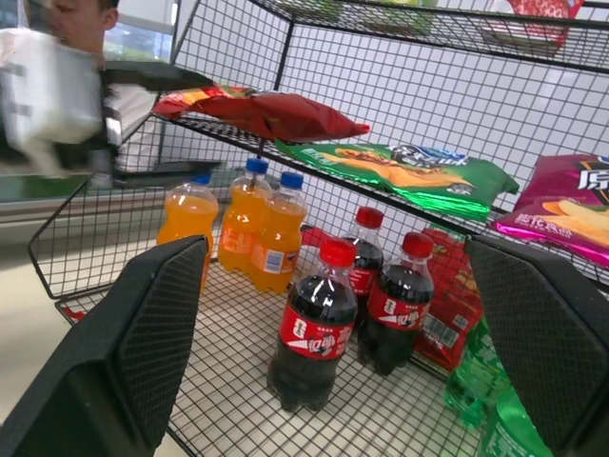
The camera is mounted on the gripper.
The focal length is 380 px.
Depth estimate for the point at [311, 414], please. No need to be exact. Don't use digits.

thirty-four centimetres

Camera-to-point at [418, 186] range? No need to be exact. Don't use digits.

twenty-five centimetres

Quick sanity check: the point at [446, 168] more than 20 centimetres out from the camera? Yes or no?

yes

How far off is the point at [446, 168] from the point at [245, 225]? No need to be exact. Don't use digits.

twenty-eight centimetres

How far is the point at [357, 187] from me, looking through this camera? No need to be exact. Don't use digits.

twenty-five centimetres

